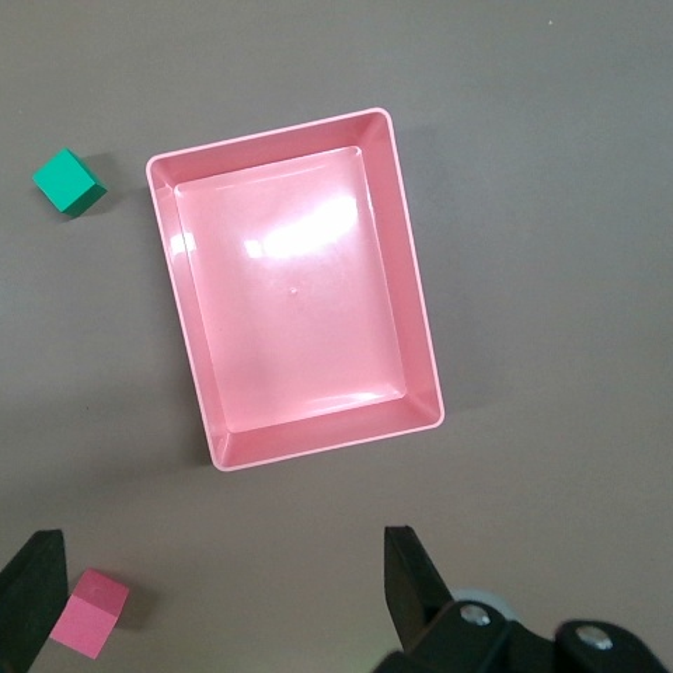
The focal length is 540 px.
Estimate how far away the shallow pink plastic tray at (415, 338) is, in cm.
54.2
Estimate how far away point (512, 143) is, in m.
0.612
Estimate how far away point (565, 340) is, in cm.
63.8
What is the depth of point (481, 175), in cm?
61.6
